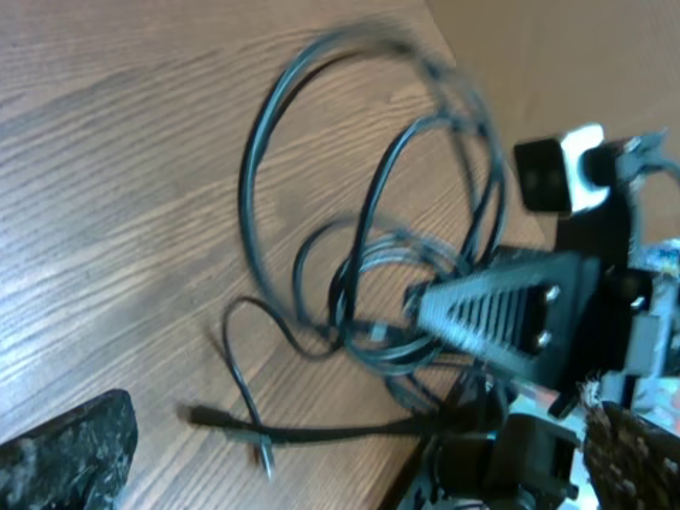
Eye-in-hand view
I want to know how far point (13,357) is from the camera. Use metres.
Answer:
0.315
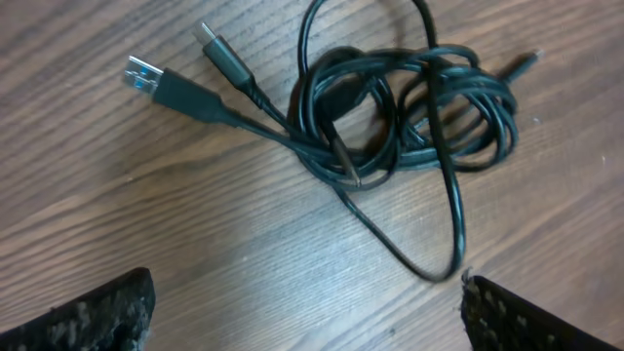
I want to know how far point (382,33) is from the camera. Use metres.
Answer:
0.191
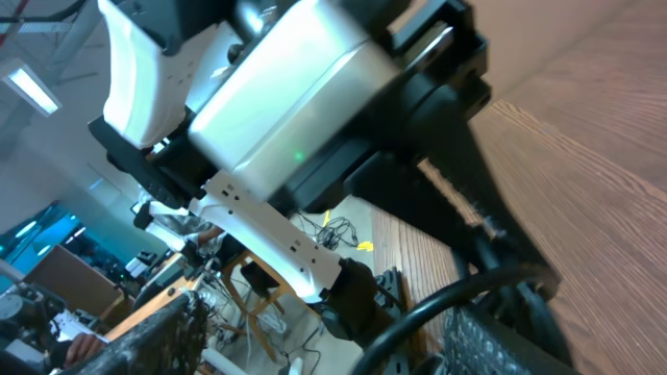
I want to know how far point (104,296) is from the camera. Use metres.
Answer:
3.229
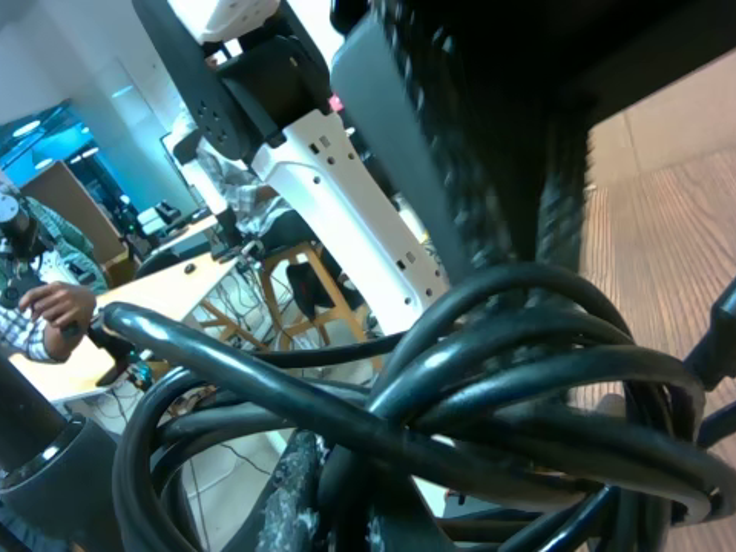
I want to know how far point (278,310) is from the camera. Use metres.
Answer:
2.362
